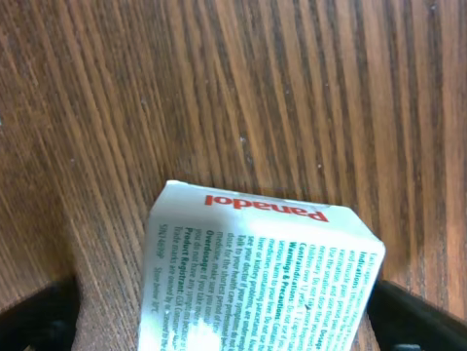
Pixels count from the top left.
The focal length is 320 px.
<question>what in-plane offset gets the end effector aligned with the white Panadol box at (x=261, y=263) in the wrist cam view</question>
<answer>7 mm to the right and 20 mm up, roughly.</answer>
